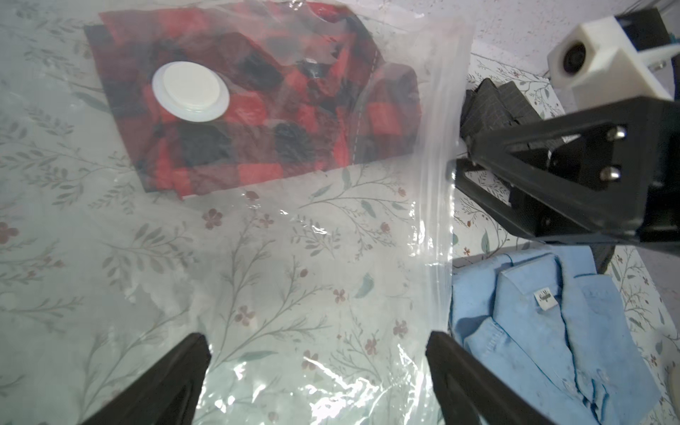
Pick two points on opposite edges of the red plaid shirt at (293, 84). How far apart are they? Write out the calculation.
Actual size: about 36.4 cm
Edges: (111, 108), (411, 69)
Size in pixels = sqrt((411 - 111)^2 + (108 - 69)^2) = 303 px
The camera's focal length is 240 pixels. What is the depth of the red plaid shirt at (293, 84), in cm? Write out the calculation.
Distance from the camera = focal length * actual size / size in pixels = 240 * 36.4 / 303 = 28.8 cm
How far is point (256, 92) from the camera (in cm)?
25.3
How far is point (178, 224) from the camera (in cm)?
19.0
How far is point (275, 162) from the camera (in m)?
0.23
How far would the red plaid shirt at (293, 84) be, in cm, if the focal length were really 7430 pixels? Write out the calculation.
Distance from the camera = focal length * actual size / size in pixels = 7430 * 36.4 / 303 = 892.6 cm
